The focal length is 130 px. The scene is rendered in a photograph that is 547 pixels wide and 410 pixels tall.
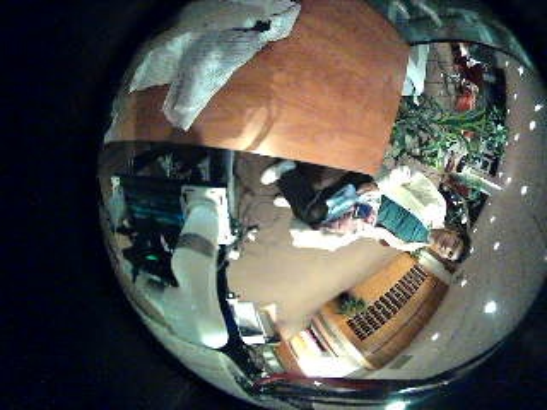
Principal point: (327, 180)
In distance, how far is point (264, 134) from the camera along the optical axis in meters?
0.237

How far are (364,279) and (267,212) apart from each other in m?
4.552

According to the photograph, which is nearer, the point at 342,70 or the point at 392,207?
the point at 342,70

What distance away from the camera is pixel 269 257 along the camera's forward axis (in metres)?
1.330

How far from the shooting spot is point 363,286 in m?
3.520

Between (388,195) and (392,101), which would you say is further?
(388,195)

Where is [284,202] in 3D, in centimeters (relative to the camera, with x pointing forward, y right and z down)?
(106.8, -37.5, 19.0)

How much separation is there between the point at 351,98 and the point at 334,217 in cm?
50.7

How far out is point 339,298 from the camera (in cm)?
314.4

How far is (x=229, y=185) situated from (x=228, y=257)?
393 mm

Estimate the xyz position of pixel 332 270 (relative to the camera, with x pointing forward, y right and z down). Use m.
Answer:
(2.239, 0.090, 1.809)

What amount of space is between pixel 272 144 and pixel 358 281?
475.6 cm

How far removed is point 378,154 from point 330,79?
28.8cm

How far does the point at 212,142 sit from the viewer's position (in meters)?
0.189

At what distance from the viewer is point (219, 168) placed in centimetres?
54.3

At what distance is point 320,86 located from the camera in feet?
0.828

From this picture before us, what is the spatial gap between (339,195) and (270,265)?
59.52 inches

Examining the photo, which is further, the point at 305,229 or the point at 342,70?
the point at 305,229

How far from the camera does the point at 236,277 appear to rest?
120.1 centimetres

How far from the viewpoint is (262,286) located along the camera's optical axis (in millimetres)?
1475

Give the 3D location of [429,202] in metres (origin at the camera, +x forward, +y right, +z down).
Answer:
(0.640, 0.615, 0.133)

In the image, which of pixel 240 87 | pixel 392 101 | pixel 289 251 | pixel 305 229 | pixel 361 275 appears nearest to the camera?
pixel 240 87

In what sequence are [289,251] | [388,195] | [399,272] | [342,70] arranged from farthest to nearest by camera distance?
[399,272]
[289,251]
[388,195]
[342,70]
